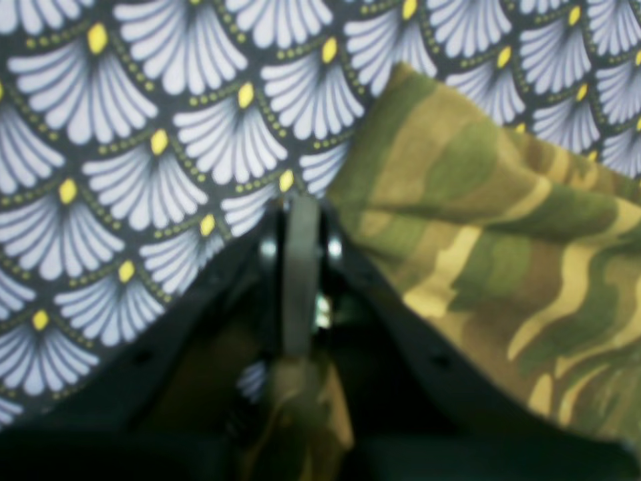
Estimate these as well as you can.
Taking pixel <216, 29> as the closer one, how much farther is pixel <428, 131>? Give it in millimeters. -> 21 mm
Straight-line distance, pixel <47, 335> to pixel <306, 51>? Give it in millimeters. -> 104 mm
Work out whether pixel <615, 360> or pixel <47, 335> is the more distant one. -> pixel <615, 360>
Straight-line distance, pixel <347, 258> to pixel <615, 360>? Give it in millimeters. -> 140 mm
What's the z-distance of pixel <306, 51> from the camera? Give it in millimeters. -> 93 mm
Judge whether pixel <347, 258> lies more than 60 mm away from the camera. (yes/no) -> yes
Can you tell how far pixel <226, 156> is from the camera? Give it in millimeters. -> 94 mm
